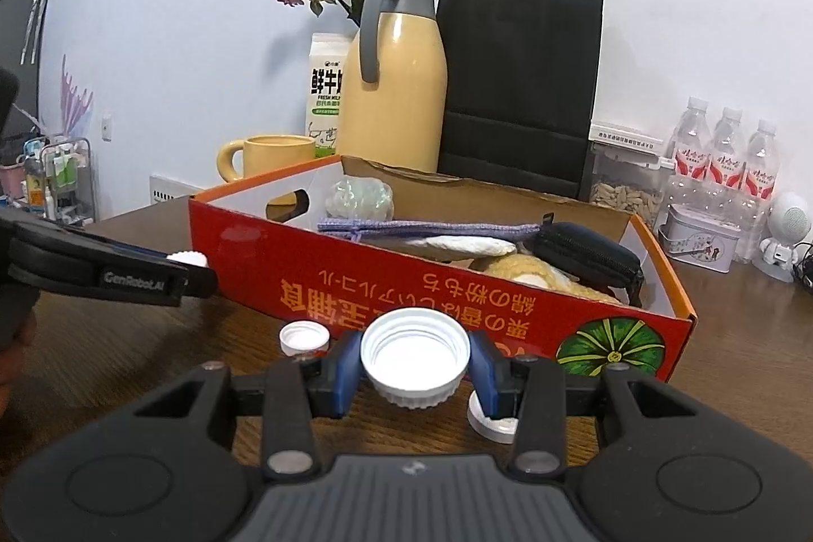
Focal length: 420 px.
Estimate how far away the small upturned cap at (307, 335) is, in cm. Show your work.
Physical size ~ 3.0 cm
Opposite edges: (279, 341), (329, 332)
Size in pixels = sqrt((329 - 279)**2 + (341 - 332)**2) = 51 px
Depth = focal length * physical size / size in pixels = 420 * 3.0 / 51 = 24.7 cm
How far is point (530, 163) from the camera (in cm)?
56.3
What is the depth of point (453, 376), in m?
0.128
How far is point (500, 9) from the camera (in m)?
0.532
